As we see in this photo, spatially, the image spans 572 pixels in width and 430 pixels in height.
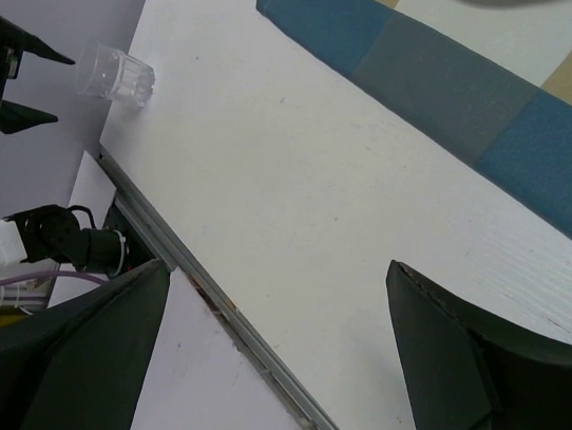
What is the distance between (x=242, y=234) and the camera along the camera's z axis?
0.431 meters

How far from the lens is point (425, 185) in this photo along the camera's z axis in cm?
28.8

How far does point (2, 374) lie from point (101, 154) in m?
0.771

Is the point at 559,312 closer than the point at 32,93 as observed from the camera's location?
Yes

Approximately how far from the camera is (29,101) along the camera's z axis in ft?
2.367

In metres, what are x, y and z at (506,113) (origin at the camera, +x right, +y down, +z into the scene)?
(0.137, -0.063, 0.253)

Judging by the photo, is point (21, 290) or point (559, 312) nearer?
point (559, 312)

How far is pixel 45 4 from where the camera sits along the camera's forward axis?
2.228 feet

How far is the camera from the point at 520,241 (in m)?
0.238

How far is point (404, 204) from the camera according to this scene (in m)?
0.298

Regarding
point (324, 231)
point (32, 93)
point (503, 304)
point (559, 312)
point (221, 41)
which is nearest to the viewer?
point (559, 312)

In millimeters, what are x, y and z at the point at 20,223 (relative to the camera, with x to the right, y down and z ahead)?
(-313, 10, 490)

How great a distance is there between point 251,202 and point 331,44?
16.8cm

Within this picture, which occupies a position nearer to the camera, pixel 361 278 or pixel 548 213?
pixel 548 213

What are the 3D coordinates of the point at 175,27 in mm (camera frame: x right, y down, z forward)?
(-162, -276, 615)

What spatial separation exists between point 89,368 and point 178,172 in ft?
1.548

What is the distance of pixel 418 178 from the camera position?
293mm

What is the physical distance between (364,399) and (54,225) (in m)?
0.423

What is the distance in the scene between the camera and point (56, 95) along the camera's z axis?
2.434ft

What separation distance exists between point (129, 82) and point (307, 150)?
371 millimetres

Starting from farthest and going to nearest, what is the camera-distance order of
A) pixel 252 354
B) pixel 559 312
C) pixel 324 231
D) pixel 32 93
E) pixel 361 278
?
pixel 32 93
pixel 252 354
pixel 324 231
pixel 361 278
pixel 559 312

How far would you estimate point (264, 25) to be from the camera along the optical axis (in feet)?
1.492
